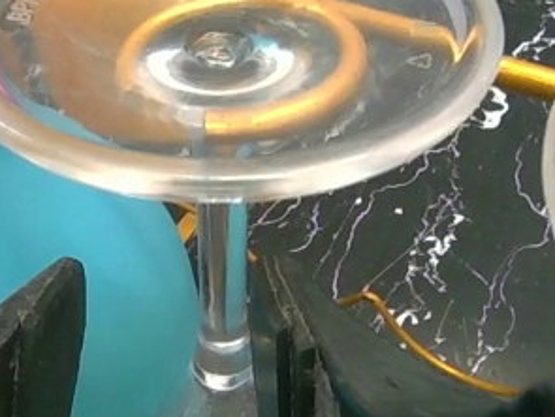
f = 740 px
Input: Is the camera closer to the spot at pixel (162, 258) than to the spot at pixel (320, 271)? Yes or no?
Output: Yes
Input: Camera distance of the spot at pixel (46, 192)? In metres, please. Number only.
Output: 0.167
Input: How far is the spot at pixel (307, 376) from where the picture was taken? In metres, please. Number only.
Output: 0.093
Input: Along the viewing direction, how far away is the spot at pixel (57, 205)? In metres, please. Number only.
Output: 0.169
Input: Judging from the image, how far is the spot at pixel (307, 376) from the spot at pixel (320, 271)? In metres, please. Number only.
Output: 0.375
